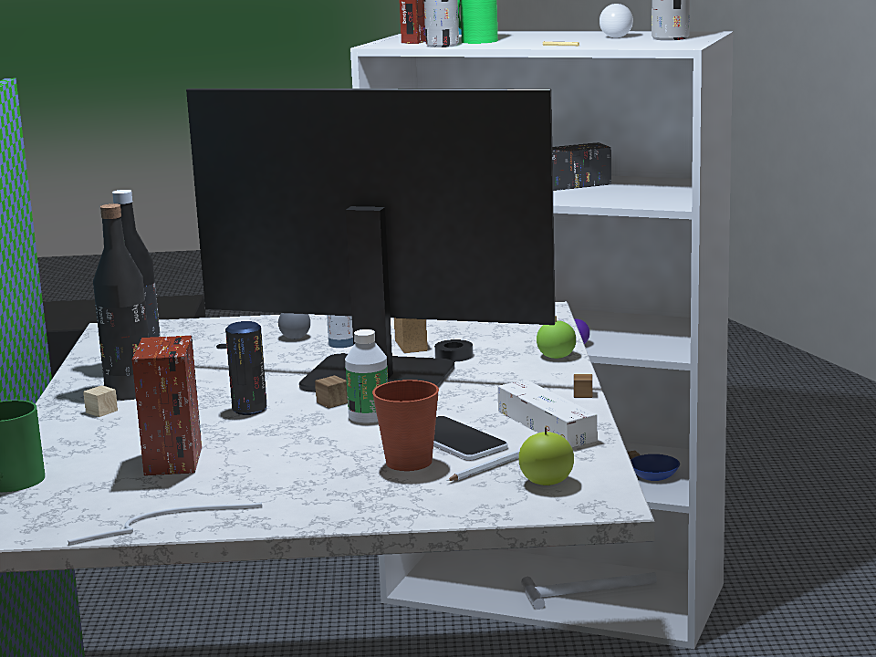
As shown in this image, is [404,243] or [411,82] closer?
[404,243]

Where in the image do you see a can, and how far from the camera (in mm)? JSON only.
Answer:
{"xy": [246, 368], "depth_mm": 2251}

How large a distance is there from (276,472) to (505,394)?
37.2cm

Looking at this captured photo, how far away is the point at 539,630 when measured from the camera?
3.239 m

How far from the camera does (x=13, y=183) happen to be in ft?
8.573

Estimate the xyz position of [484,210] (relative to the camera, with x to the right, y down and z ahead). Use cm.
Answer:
(6.9, -17.8, 228.6)

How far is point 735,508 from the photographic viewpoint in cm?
380.1

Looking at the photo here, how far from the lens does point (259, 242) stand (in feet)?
7.889

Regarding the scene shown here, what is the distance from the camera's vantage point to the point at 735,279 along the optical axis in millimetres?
5283

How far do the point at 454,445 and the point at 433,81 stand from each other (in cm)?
140.2

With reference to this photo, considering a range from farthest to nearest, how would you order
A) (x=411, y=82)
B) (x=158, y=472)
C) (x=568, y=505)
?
1. (x=411, y=82)
2. (x=158, y=472)
3. (x=568, y=505)

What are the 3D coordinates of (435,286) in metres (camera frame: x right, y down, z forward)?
(-0.004, -0.066, 2.343)

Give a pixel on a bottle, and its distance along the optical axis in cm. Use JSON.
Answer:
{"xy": [364, 376], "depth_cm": 220.4}

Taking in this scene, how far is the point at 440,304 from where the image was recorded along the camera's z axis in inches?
92.52

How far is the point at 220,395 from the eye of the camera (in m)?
2.368

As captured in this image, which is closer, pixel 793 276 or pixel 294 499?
pixel 294 499

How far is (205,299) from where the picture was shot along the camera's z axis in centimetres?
246.1

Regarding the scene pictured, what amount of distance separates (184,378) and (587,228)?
4.759 ft

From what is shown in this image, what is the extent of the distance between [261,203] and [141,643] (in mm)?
1280
